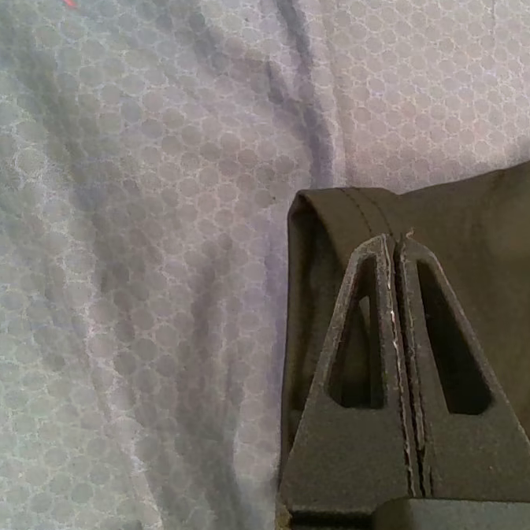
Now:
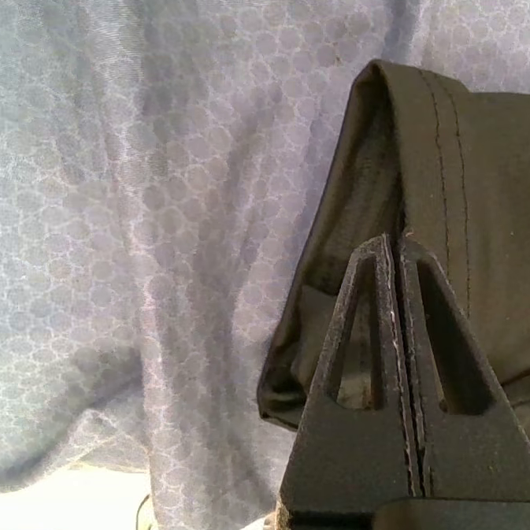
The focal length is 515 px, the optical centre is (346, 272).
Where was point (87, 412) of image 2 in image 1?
out of view
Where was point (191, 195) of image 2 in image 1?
[162, 352]
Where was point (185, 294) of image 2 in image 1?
[174, 449]
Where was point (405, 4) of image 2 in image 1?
[318, 138]
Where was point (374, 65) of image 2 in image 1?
[300, 195]
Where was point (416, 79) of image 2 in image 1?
[340, 197]
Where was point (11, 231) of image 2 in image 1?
[3, 431]
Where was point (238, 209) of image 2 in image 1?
[213, 354]
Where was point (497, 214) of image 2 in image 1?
[458, 294]
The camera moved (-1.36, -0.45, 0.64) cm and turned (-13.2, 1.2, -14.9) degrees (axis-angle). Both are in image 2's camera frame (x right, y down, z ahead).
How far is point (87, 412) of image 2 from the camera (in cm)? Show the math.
Same point in image 1: out of view, so can't triangulate
Depth by eye ≈ 16.6 cm
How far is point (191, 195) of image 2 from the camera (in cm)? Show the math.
Same point in image 1: (162, 352)
Lens distortion: small
Without the rotation = (162, 352) rotated by (13.2, -1.2, 14.9) degrees = (150, 182)
Disparity in x = 150 - 191 = -41 px
Pixels from centre = 150 - 346 = -196 px
Depth = (focal length * move right - pixels from centre * move ahead) / disparity = (515 * (-1.36) - (-196) * 0.64) / (-41) = (-700.4 - (-125.44)) / (-41) = -574.96 / (-41) = 14.0 cm
